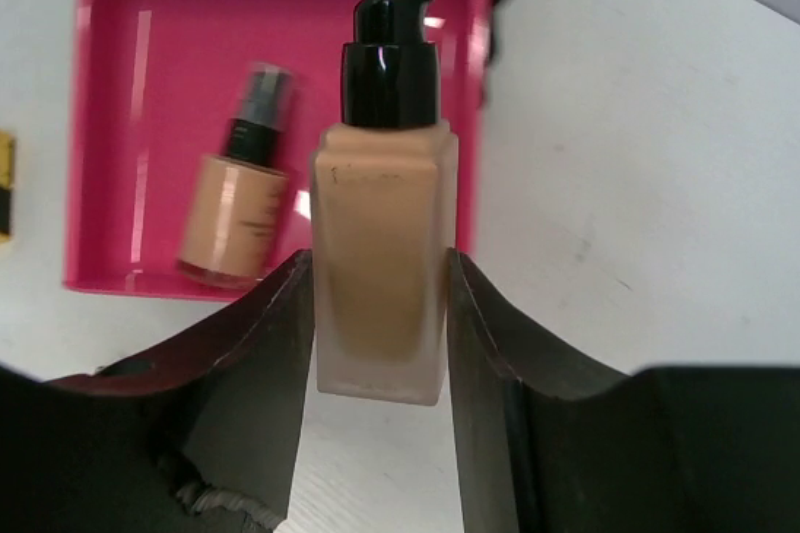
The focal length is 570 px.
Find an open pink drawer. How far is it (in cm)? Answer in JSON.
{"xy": [130, 63], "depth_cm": 25.7}
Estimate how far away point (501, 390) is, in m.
0.06
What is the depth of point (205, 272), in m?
0.24
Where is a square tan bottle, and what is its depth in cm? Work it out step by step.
Location: (384, 193)
Opposite edges: (311, 192), (455, 196)
Apparent size = √((455 - 311)² + (196 - 192)²) = 144 px
True size ≈ 3.4 cm
Distance = focal length · true size / apparent size = 570 · 3.4 / 144 = 13.5 cm
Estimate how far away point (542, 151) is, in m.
0.38
